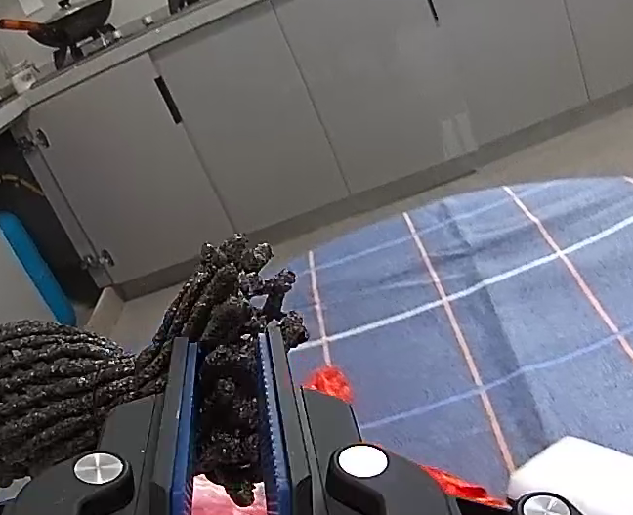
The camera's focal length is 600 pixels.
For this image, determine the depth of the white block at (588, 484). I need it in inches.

Roughly 8.5 in from the viewpoint.

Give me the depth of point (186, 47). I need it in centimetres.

The depth is 161.7 cm.

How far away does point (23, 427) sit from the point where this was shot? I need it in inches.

Roughly 4.8 in from the viewpoint.

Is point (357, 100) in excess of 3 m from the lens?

no

